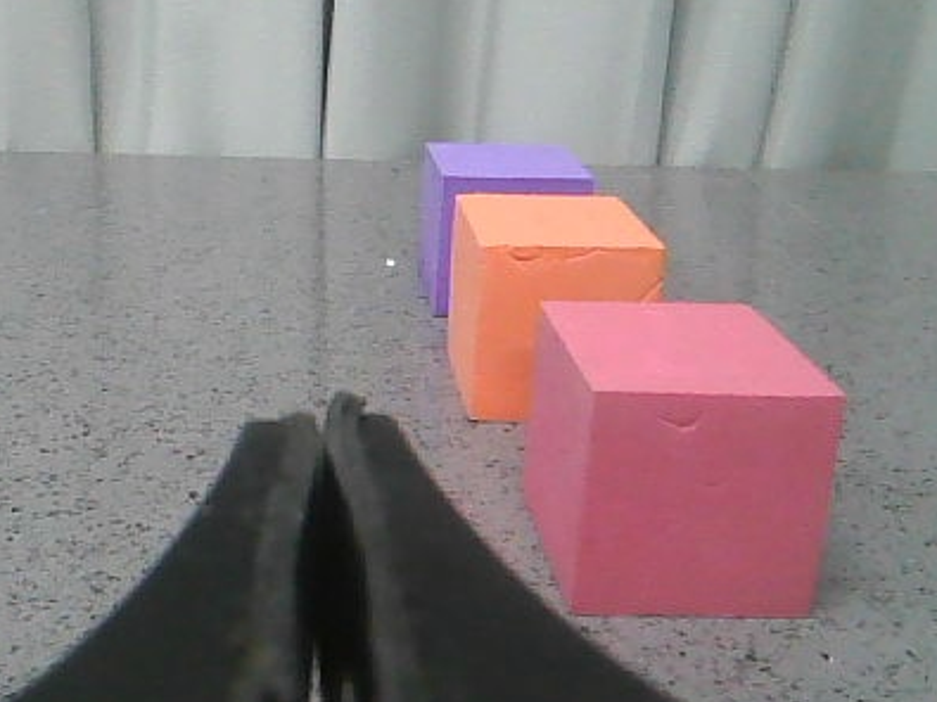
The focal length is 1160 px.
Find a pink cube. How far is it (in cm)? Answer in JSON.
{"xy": [686, 430], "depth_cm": 27.3}
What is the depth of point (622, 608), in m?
0.28
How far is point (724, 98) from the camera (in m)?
0.72
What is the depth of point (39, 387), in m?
0.41
